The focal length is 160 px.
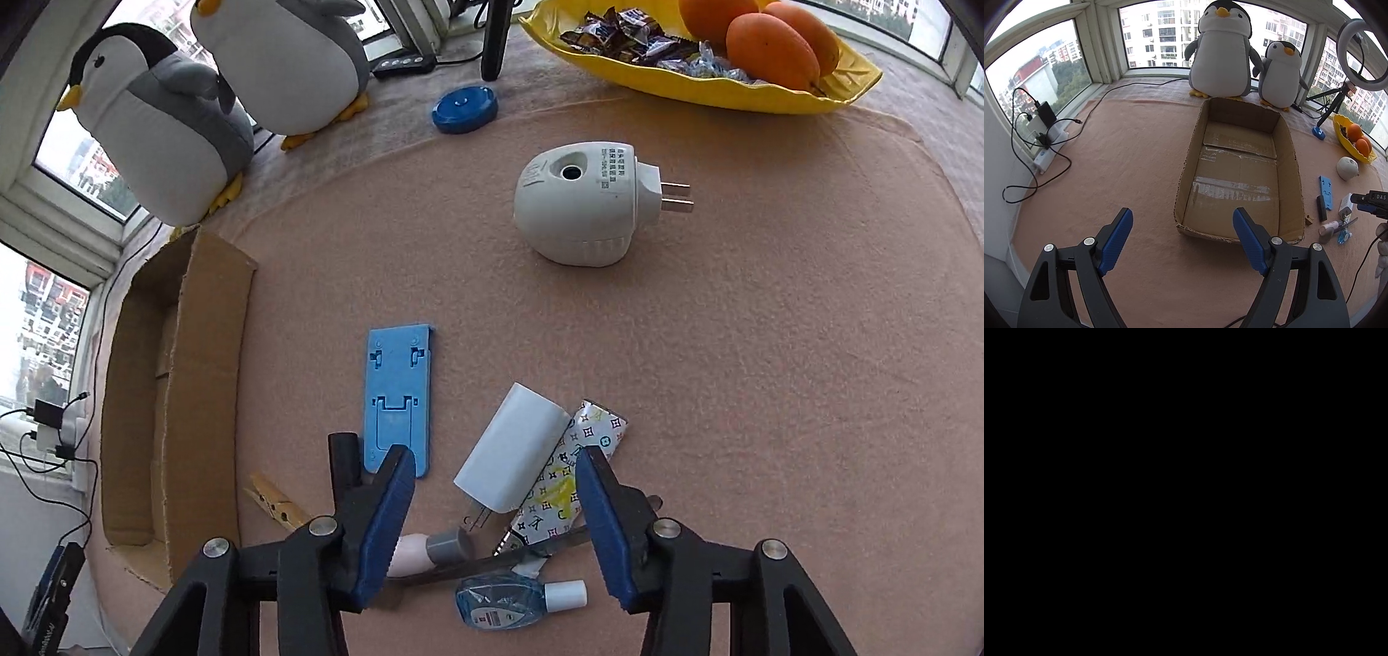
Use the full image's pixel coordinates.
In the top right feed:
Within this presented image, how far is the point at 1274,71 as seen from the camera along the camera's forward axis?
0.993 feet

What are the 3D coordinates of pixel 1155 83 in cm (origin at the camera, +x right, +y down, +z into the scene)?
(-9.1, -27.8, 45.4)

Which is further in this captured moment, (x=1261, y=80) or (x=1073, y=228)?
(x=1261, y=80)

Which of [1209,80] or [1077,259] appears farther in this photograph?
[1209,80]

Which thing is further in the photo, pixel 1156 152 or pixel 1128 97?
pixel 1128 97

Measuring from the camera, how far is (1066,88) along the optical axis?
14.20 inches

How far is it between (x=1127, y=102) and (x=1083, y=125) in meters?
0.144

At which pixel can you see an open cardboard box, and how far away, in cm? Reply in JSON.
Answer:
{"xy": [1239, 166], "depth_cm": 26.4}

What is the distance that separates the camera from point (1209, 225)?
0.209 metres

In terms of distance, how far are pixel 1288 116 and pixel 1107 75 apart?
2.122 feet

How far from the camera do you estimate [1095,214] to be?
224 millimetres

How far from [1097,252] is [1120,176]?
0.704 ft

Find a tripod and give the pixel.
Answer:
(1337,96)

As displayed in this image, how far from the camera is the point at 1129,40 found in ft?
1.346

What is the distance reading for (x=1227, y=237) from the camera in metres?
0.199

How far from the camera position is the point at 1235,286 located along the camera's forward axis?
0.161 m

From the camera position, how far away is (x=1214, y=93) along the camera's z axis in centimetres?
38.3

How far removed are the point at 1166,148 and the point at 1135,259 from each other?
20.3 centimetres

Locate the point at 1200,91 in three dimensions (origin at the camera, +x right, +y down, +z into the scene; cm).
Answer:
(4.8, -21.5, 39.6)
